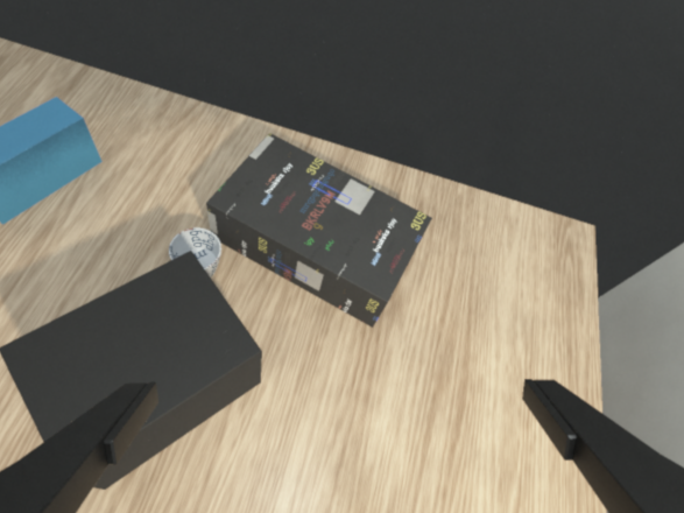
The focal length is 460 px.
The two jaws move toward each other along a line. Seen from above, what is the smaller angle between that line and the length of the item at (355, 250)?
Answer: 28°.
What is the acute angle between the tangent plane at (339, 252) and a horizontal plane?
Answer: 0°.
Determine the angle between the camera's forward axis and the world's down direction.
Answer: 31°.
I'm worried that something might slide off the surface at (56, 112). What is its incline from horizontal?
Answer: 0°.
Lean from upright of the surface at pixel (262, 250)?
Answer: 0°.
